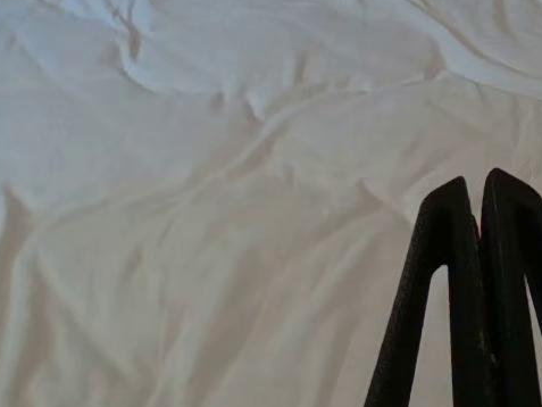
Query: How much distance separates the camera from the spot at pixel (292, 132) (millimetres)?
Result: Looks like 617 millimetres.
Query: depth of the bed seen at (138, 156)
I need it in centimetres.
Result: Roughly 62.0 centimetres from the viewpoint.
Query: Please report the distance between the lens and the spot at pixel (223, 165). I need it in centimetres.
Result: I'd estimate 59.5 centimetres.
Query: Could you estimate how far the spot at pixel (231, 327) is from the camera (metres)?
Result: Roughly 0.468 metres.
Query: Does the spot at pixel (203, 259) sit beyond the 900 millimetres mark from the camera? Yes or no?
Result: no
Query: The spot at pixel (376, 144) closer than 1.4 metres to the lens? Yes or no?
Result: yes
